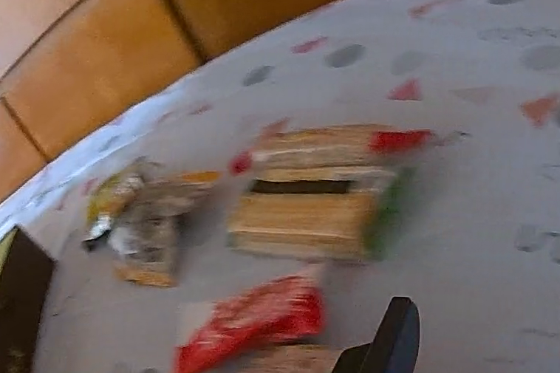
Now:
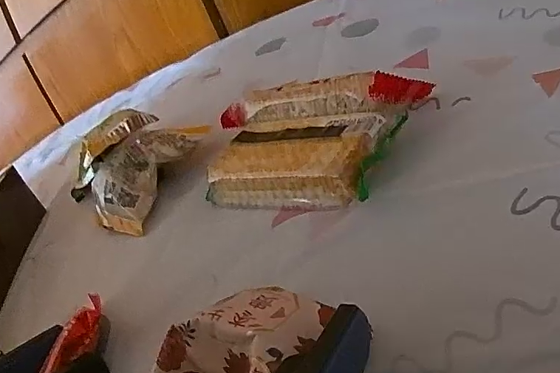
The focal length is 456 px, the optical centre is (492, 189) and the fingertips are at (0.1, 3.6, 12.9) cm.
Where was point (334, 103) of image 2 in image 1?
[338, 155]
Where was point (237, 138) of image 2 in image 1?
[250, 188]
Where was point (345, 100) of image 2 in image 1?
[348, 153]
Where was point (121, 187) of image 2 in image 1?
[143, 243]
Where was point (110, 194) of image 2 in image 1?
[133, 250]
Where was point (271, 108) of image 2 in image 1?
[277, 156]
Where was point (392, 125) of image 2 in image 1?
[397, 178]
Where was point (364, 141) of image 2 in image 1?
[374, 199]
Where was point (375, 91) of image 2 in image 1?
[376, 146]
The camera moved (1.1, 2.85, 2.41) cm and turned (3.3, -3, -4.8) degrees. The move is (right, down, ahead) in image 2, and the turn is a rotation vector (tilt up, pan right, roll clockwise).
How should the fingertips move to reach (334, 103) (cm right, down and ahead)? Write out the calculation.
Match in image 1: (338, 155)
Lens distortion: small
Corrected for the turn = (338, 155) rotated by (-3.3, 3, 4.8) degrees = (367, 170)
Shift in y = 170 − 103 = 67 px
Pixels from centre = 170 − 189 = -19 px
Depth = (focal length × move down − pixels from centre × move ahead) / shift = (456 × 2.85 − (-19) × 2.41) / 67 = (1299.6 − (-45.79)) / 67 = 1345.39 / 67 = 20.1 cm
Right of the camera ≈ -7.3 cm
Down from the camera ≈ -4.0 cm
From the fingertips = (right, down, depth) − fingertips = (-7.3, -4.0, 20.1) − (0.1, 3.6, 12.9) = (-7.4, -7.6, 7.2) cm
Between the fingers? no
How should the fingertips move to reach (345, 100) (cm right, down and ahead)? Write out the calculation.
Match in image 1: (348, 153)
Lens distortion: small
Corrected for the turn = (348, 153) rotated by (-3.3, 3, 4.8) degrees = (377, 169)
Shift in y = 169 − 100 = 69 px
Pixels from centre = 169 − 189 = -20 px
Depth = (focal length × move down − pixels from centre × move ahead) / shift = (456 × 2.85 − (-20) × 2.41) / 69 = (1299.6 − (-48.2)) / 69 = 1347.8 / 69 = 19.5 cm
Right of the camera ≈ -6.6 cm
Down from the camera ≈ -4.0 cm
From the fingertips = (right, down, depth) − fingertips = (-6.6, -4.0, 19.5) − (0.1, 3.6, 12.9) = (-6.7, -7.6, 6.6) cm
Between the fingers? no
